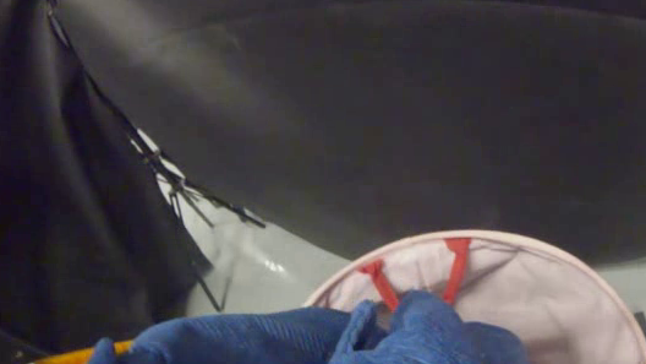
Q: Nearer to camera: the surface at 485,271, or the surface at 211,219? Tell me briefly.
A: The surface at 485,271, it seems.
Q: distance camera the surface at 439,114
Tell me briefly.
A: About 44.3 centimeters.
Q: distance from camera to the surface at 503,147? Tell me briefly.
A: About 44.4 centimeters from the camera.
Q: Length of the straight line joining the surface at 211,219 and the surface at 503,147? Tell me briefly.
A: Just about 93.6 centimeters.
